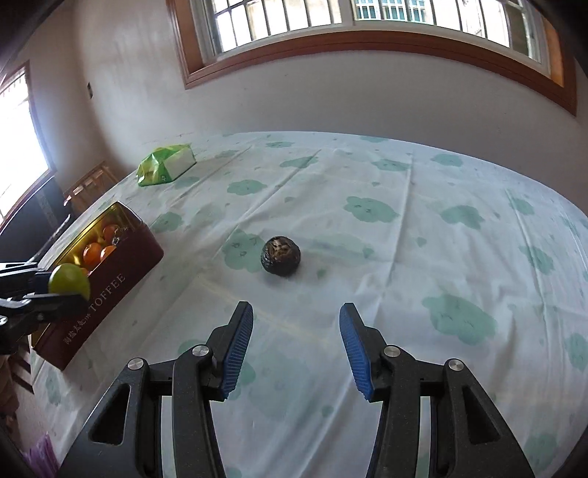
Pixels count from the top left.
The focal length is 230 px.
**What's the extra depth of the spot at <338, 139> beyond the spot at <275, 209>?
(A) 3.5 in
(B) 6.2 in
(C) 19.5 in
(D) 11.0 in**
(B)

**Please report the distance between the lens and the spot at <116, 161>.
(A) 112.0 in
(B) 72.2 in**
(B)

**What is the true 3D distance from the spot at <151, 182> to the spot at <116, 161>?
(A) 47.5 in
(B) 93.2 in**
(B)

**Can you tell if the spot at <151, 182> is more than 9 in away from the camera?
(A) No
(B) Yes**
(B)

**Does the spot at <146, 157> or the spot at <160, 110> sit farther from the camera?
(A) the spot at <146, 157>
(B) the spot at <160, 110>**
(B)

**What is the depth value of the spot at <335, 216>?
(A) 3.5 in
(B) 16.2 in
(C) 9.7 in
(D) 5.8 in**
(C)

